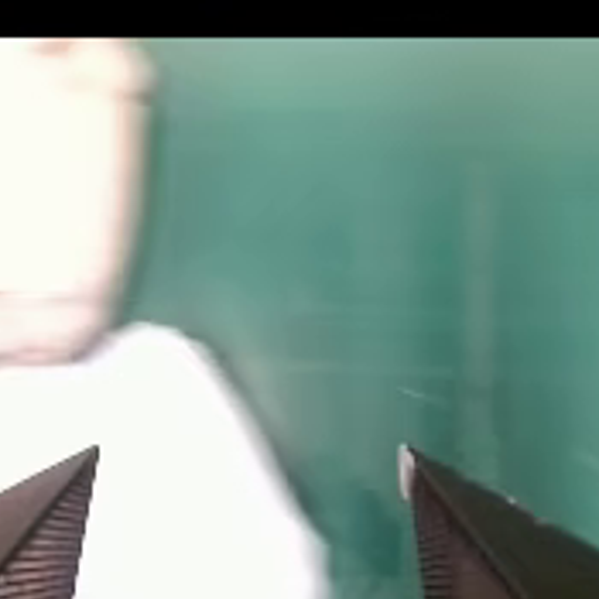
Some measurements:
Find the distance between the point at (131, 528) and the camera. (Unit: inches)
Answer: The point at (131, 528) sits about 13.1 inches away.
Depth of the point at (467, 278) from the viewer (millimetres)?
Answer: I'd estimate 390 millimetres.
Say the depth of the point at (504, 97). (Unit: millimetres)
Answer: Roughly 416 millimetres from the viewpoint.
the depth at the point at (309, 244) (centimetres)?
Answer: 39.8 centimetres or so.
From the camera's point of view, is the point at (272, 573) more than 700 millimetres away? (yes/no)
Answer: No.
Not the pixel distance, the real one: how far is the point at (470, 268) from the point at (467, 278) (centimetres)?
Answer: I'd say 0.5 centimetres.
